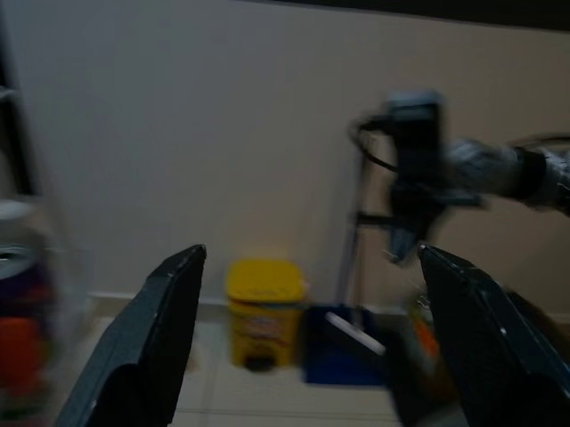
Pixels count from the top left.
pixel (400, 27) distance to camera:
88.9 cm
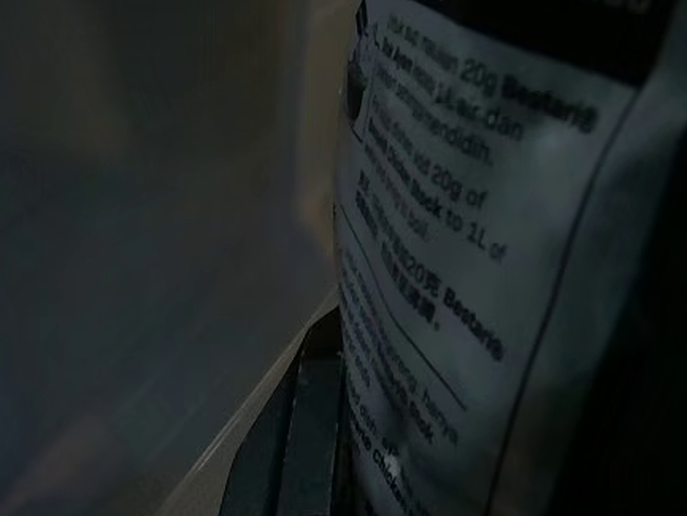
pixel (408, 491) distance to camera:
6.1 cm
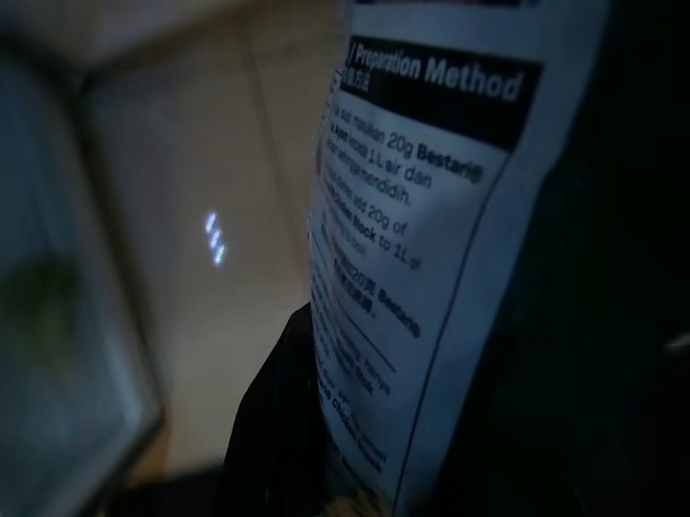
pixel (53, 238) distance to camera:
49.8 cm
